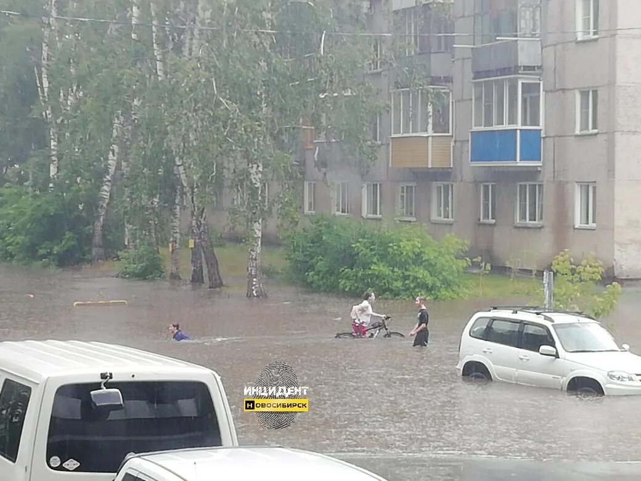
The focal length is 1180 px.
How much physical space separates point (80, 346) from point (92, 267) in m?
43.0

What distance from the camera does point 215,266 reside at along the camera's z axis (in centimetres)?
4106

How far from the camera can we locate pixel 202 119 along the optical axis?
3500 cm

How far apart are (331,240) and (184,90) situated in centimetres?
772

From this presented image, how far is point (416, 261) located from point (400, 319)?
5.46 meters

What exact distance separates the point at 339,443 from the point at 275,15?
24.9 metres

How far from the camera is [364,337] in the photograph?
90.8 ft

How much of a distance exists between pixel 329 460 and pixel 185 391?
5.26 feet

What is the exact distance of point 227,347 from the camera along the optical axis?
25.3 metres

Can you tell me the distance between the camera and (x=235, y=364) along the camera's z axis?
22297mm

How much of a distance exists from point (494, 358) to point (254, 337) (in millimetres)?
8463

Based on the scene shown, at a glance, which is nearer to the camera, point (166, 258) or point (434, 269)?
point (434, 269)

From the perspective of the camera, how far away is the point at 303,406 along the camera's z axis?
1755cm

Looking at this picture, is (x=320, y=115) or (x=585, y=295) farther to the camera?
(x=320, y=115)

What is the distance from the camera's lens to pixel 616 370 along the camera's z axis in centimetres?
1845

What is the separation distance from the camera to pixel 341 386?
20.0 metres

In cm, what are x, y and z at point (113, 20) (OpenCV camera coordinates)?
(-749, -796, 4262)

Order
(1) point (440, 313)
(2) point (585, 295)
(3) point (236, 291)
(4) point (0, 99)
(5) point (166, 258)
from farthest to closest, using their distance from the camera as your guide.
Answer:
1. (4) point (0, 99)
2. (5) point (166, 258)
3. (3) point (236, 291)
4. (1) point (440, 313)
5. (2) point (585, 295)

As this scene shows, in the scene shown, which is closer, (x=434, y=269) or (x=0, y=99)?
(x=434, y=269)

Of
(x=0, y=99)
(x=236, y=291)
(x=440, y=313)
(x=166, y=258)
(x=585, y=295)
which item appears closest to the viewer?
(x=585, y=295)

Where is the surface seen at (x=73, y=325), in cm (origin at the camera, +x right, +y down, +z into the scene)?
(-620, 214, 2947)

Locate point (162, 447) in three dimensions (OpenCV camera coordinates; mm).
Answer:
(-950, 1242, 7066)

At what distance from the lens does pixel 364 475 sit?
18.3 feet
